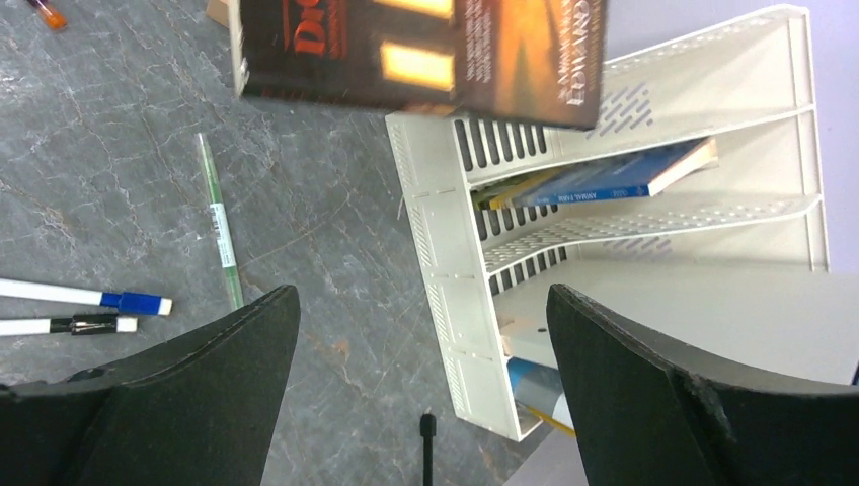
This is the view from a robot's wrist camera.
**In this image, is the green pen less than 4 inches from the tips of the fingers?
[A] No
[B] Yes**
A

